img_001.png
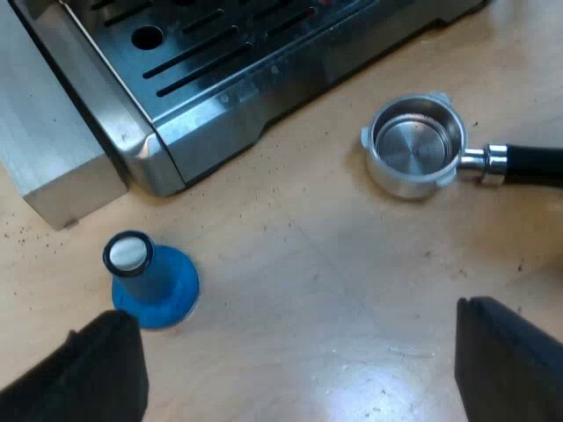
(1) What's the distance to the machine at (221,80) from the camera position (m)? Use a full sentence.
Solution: Along the camera's viewing axis, the machine at (221,80) is 0.321 metres out.
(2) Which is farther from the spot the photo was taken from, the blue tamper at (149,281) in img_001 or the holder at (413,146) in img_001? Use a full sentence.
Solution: Comparing how far the blue tamper at (149,281) in img_001 and the holder at (413,146) in img_001 are from the camera, the farther is the holder.
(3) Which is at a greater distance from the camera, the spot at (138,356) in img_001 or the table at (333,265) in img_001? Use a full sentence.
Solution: Of the spot at (138,356) in img_001 and the table at (333,265) in img_001, the one farther from the camera is the table at (333,265) in img_001.
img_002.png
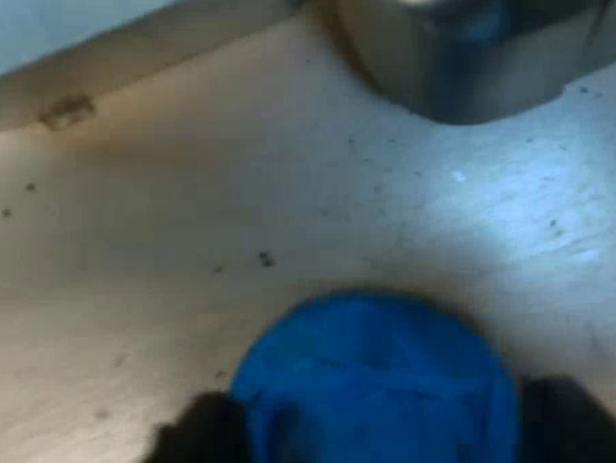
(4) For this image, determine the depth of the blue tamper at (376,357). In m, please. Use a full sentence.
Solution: The distance from the camera to the blue tamper at (376,357) is 0.124 metres.
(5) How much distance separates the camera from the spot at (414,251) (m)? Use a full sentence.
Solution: In camera coordinates, the spot at (414,251) has a depth of 0.141 metres.
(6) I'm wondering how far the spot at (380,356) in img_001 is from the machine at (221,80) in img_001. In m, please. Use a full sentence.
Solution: distance from the machine at (221,80) in img_001 to the spot at (380,356) in img_001 is roughly 0.191 metres
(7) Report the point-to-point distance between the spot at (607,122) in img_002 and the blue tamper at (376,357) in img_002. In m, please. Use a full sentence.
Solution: Going straight from the spot at (607,122) in img_002 to the blue tamper at (376,357) in img_002 covers 0.057 metres.
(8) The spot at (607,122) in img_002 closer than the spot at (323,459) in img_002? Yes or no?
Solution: no
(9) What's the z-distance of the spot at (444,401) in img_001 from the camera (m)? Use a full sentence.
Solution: The camera is separated from the spot at (444,401) in img_001 by 0.310 metres.
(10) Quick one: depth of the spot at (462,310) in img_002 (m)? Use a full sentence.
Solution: The spot at (462,310) in img_002 has a depth from the camera of 0.143 metres.
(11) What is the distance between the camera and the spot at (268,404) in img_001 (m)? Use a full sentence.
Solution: The spot at (268,404) in img_001 is at a depth of 0.307 metres.
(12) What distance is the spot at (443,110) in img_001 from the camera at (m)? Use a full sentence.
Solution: The spot at (443,110) in img_001 lies at roughly 0.334 metres from the camera.
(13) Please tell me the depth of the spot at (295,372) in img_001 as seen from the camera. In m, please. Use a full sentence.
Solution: The estimated depth of the spot at (295,372) in img_001 from the camera is 0.314 metres.
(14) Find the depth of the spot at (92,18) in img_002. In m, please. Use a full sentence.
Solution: The picture puts the spot at (92,18) in img_002 at a depth of 0.086 metres.
